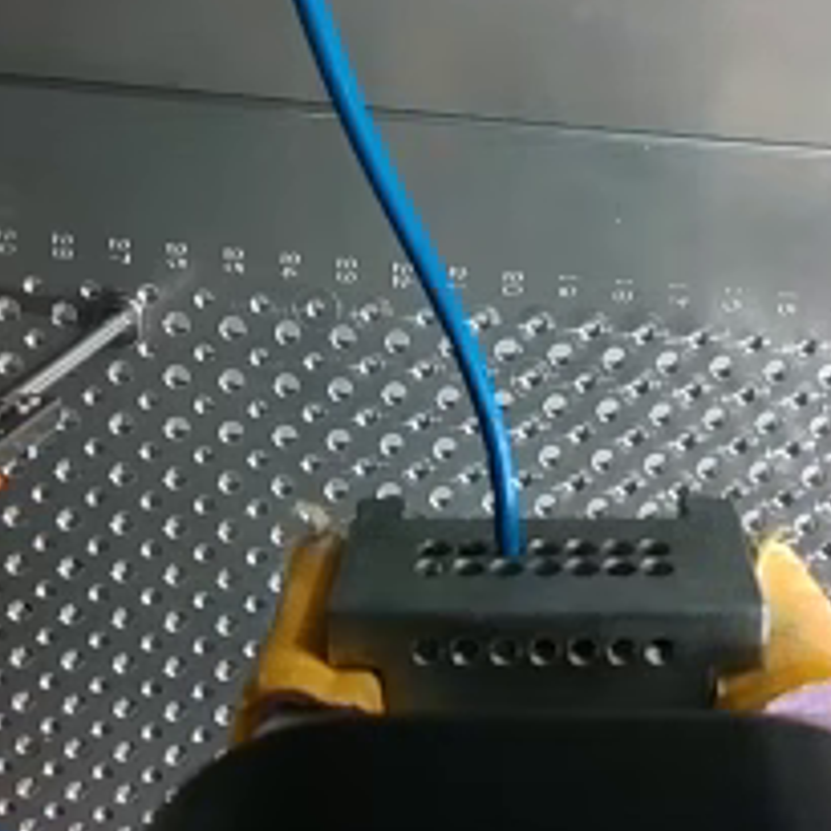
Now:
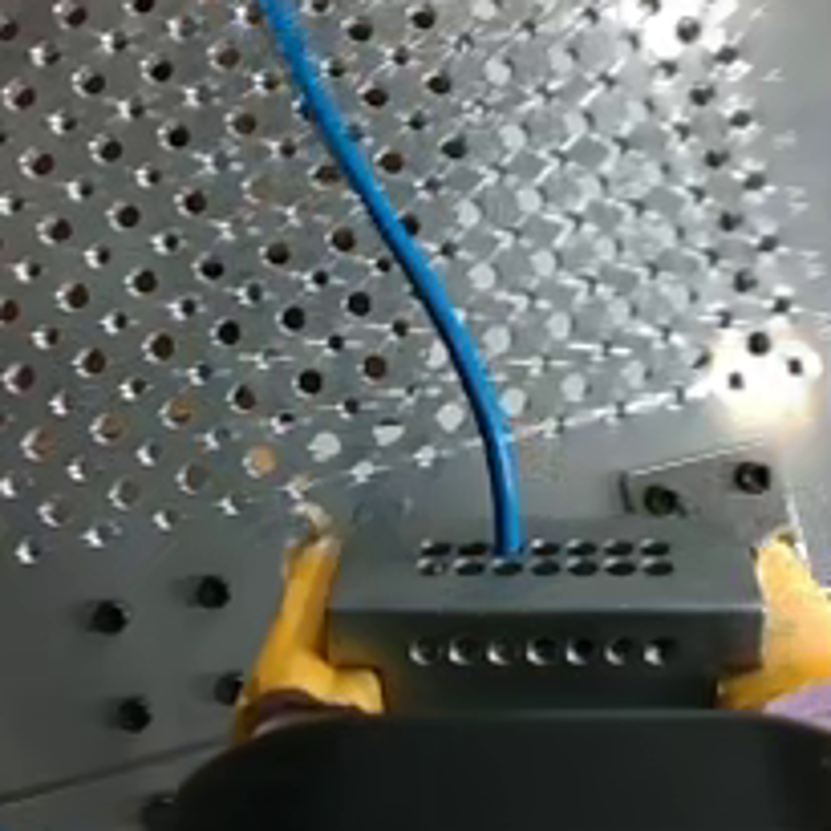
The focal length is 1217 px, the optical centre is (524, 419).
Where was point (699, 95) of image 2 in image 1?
out of view
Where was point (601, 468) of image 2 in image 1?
out of view
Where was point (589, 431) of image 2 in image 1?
out of view
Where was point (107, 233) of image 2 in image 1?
out of view
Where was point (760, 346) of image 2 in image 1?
out of view
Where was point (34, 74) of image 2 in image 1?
out of view
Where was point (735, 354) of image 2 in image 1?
out of view
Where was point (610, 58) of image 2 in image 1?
out of view
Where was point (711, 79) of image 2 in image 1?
out of view
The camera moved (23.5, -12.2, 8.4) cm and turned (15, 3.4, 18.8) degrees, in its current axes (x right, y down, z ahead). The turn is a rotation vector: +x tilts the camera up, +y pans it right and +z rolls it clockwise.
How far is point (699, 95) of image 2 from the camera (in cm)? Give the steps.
In image 1: out of view, so can't triangulate
Depth by eye ≈ 38.2 cm
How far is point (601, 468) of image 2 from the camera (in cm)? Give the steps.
In image 1: out of view, so can't triangulate
Depth by eye ≈ 38.0 cm
